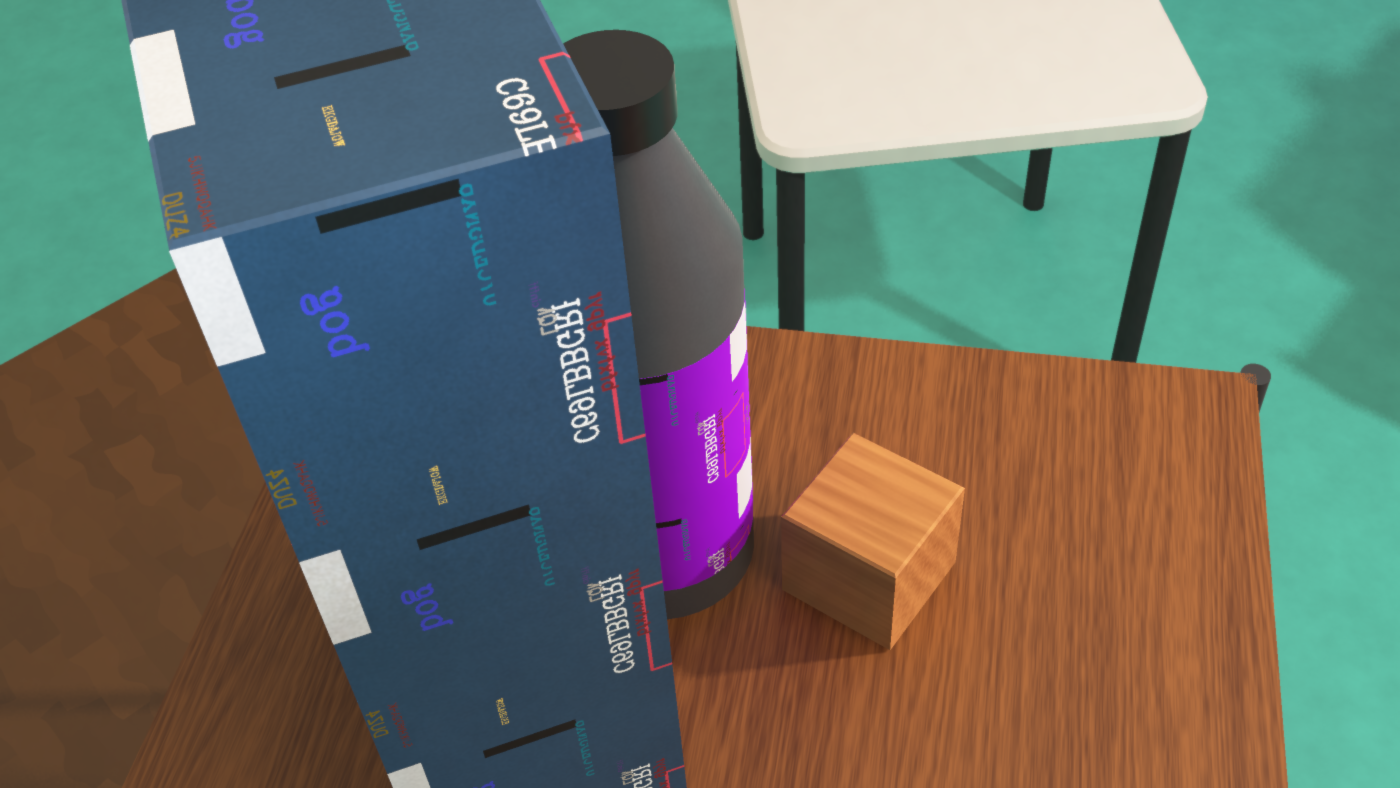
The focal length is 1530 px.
[INFO] distance between the cube at column 870, row 539 and the point at column 458, row 13: 251mm
[INFO] 3D dist the point at column 757, row 108 to the point at column 1048, row 118: 279mm
[INFO] camera depth of the point at column 629, row 96: 339mm
[INFO] depth reading for the cube at column 870, row 539: 430mm
[INFO] the point at column 1280, row 607 z distance from camera: 1627mm
